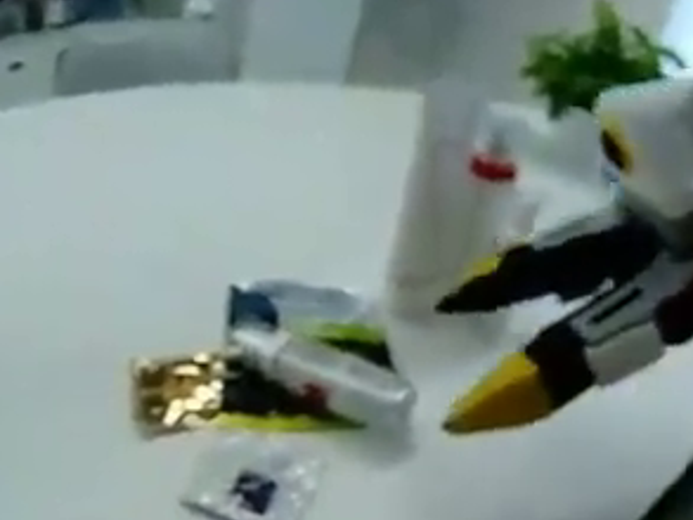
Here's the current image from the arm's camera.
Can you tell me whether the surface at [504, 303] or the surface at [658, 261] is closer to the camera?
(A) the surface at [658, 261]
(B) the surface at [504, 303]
A

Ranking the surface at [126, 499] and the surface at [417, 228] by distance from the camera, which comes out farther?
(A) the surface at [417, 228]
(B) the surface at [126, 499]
A

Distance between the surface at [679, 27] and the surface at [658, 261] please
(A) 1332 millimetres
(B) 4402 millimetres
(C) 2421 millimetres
C

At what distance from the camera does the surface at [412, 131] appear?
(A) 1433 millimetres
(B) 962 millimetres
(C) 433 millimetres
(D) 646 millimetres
B

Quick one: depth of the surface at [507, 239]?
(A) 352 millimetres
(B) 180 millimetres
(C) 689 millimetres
A

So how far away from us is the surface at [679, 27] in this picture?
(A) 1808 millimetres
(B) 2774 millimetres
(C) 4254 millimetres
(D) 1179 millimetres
A

